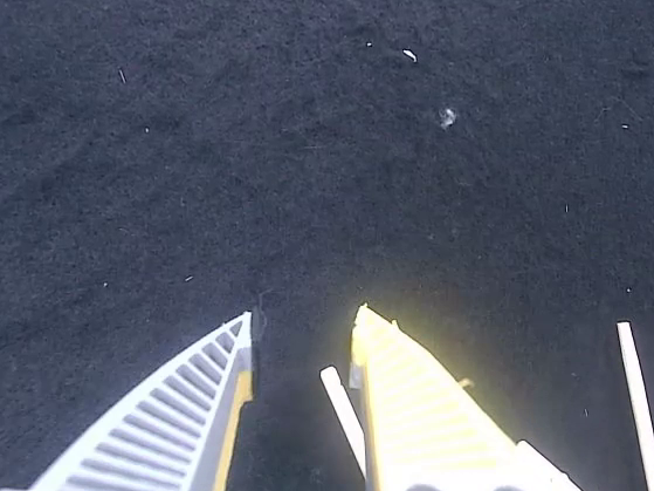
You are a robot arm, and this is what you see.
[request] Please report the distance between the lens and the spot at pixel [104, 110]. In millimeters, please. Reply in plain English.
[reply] In this image, the depth of the spot at pixel [104, 110] is roughly 189 mm.
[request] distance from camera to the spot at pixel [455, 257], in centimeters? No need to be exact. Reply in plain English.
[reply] The camera is separated from the spot at pixel [455, 257] by 22 cm.
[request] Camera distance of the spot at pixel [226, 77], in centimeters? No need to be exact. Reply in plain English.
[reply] From where the picture was taken, the spot at pixel [226, 77] is about 21 cm away.
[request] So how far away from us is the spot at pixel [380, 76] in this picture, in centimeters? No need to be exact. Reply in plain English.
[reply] From where the picture was taken, the spot at pixel [380, 76] is about 23 cm away.
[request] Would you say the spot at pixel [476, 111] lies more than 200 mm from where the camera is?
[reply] Yes.
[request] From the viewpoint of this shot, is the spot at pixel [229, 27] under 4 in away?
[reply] No.
